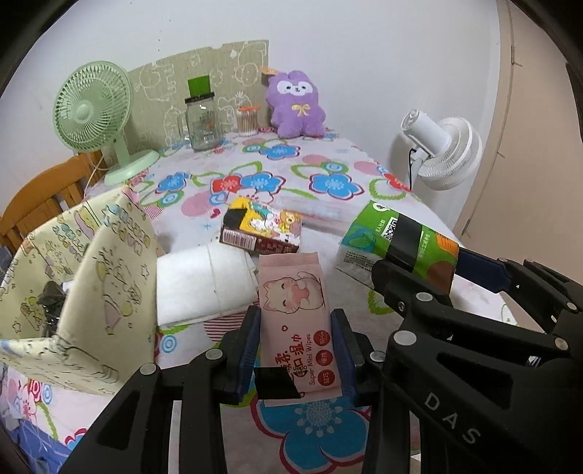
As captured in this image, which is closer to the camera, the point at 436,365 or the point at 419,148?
the point at 436,365

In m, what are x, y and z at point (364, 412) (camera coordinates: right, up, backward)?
(0.048, -0.106, -0.119)

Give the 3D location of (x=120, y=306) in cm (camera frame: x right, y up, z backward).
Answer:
(-11.6, -3.4, -11.5)

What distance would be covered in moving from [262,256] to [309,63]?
0.639 m

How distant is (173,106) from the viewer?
1.518 ft

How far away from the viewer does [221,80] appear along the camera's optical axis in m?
0.454

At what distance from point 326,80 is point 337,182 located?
0.448 metres

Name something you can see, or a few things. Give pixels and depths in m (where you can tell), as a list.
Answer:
- green desk fan [94,112]
- yellow patterned fabric bin [83,288]
- folded white cloth [204,284]: 0.174 m
- glass jar [200,120]
- wooden chair [40,200]
- cotton swab pot [248,120]: 0.492 m

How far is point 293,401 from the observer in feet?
0.313

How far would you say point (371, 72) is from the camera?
505mm

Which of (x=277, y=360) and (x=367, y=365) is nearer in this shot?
(x=367, y=365)

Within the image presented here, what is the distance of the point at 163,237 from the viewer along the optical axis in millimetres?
249

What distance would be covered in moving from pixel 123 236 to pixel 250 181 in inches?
9.08

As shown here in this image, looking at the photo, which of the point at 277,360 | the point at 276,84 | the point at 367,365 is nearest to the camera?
the point at 367,365

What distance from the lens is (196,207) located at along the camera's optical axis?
11.45 inches

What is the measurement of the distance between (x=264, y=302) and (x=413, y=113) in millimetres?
727

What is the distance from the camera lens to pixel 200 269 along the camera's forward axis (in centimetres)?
18.2

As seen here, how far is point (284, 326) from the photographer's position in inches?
4.50
